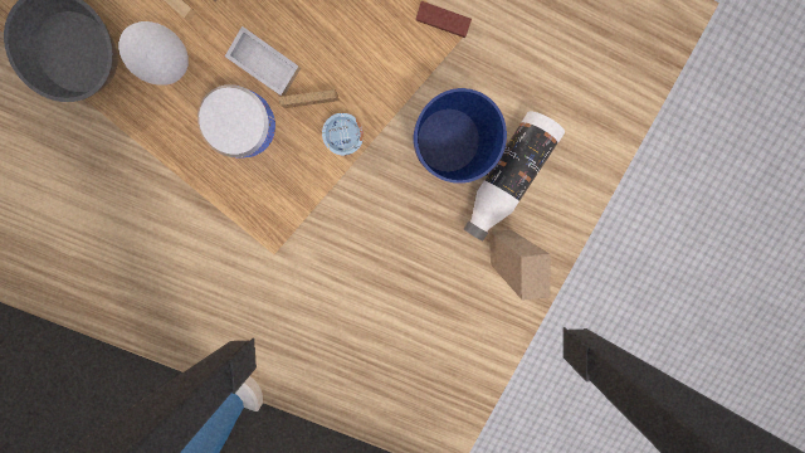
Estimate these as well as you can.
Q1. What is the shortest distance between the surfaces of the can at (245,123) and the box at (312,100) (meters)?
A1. about 0.016 meters

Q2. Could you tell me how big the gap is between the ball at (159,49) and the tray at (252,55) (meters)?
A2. about 0.041 meters

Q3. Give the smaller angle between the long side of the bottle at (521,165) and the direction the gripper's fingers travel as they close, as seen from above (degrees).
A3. about 57°

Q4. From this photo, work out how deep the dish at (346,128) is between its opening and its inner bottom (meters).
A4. about 0.015 meters

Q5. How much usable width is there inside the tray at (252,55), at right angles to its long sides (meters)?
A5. about 0.032 meters

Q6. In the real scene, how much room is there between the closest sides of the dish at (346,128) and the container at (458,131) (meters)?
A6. about 0.064 meters

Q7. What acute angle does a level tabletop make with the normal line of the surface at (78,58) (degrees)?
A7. about 90°

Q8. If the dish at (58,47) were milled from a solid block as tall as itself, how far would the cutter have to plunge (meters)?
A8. about 0.023 meters

